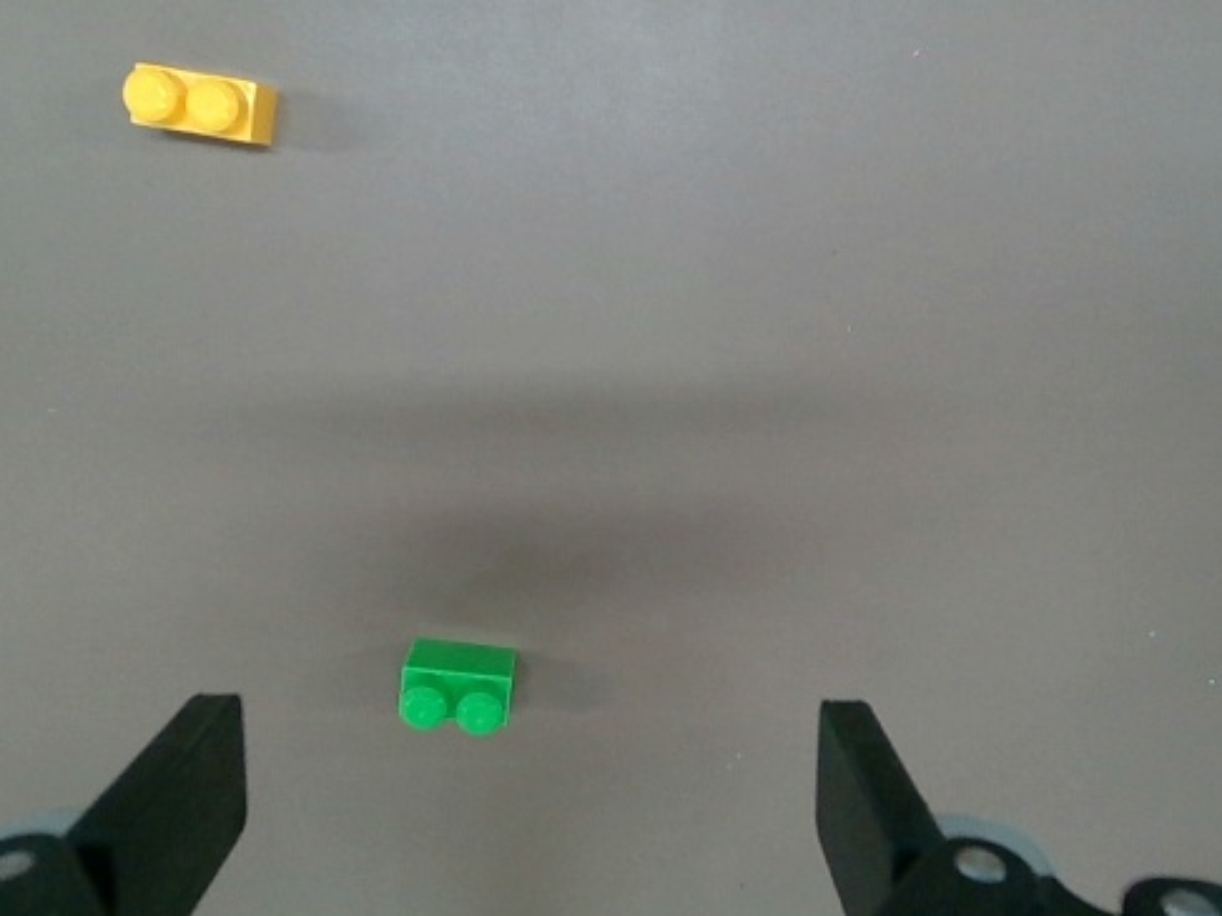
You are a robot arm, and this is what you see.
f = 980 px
Before the grasp: does the green brick fit within a 0.02 m grip aperture? Answer yes or no.
No
What's nearer the camera in this picture, the green brick or the yellow block?
The yellow block
What would the green brick measure tip to tip?
About 0.065 m
